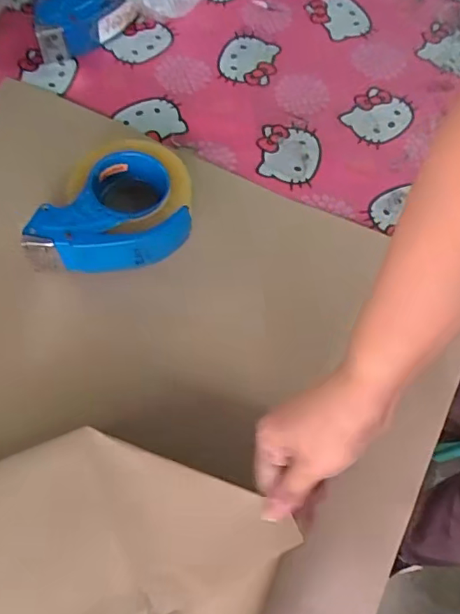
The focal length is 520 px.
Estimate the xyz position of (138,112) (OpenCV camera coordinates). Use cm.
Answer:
(-10.9, -22.9, 61.2)

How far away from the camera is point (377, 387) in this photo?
1.122ft

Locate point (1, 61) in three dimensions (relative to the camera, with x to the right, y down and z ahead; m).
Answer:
(-0.282, -0.301, 0.637)

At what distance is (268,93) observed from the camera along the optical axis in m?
0.637

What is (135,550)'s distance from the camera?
0.378m

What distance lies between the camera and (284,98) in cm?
63.5

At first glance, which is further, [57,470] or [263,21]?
[263,21]

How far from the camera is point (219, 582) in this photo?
1.208 feet

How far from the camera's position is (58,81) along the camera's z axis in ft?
2.041

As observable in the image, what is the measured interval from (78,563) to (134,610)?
0.175 ft

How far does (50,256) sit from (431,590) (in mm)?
1049

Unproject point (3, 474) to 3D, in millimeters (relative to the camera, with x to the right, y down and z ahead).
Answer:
(-176, 130, 397)

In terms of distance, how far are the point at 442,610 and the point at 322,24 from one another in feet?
3.620

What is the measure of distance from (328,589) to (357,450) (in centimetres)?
15.4

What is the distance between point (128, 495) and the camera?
1.283 ft

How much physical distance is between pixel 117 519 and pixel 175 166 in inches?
13.46

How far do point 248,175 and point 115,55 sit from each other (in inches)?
9.49

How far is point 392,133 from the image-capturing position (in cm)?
62.0

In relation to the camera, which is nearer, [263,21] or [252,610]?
[252,610]

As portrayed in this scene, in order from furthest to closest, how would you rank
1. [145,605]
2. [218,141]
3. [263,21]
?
[263,21] → [218,141] → [145,605]

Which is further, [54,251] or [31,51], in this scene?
[31,51]

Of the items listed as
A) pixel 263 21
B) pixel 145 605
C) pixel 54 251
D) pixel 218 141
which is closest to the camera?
pixel 145 605

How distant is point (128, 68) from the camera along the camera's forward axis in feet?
2.102
